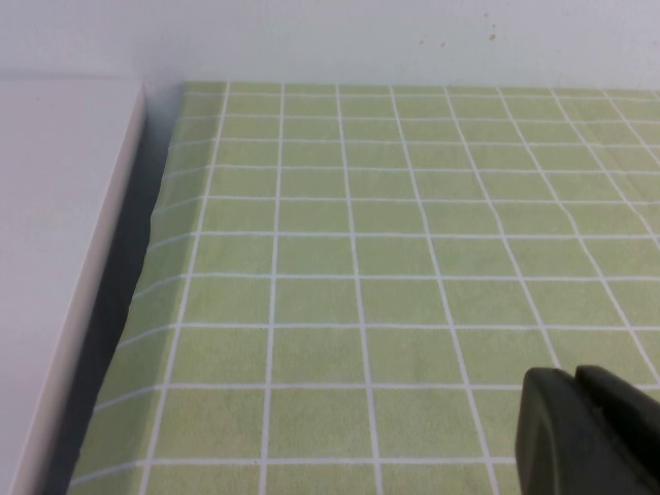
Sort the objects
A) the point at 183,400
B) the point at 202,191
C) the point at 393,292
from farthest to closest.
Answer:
the point at 202,191 → the point at 393,292 → the point at 183,400

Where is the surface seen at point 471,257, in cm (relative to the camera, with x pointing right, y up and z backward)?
(8.9, -0.1, -38.2)

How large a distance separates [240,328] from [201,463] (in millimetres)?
80

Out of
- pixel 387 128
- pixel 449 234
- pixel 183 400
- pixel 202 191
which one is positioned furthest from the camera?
pixel 387 128

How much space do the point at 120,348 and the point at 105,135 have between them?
223 millimetres

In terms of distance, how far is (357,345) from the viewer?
1.058ft

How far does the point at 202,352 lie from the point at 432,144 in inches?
10.39

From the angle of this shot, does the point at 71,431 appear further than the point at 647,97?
No

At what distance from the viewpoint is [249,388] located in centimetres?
29.9

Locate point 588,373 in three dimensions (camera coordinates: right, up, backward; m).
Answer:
(0.045, -0.020, -0.107)

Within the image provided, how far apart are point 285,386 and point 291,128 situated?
0.260 meters

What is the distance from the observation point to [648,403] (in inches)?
3.73

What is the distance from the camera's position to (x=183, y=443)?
27.5 cm

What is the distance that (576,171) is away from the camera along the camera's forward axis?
1.524 ft

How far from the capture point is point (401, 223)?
1.335 ft

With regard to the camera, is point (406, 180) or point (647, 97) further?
point (647, 97)

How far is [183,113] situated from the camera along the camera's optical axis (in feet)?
1.708

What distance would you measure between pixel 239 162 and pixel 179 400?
8.50 inches

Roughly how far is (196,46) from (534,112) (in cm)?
29.7

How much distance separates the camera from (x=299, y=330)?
329 millimetres

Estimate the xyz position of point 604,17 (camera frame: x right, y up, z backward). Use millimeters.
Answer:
(239, 205, -538)

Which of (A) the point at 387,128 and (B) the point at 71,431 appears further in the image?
(A) the point at 387,128

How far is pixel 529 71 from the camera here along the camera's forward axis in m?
0.568
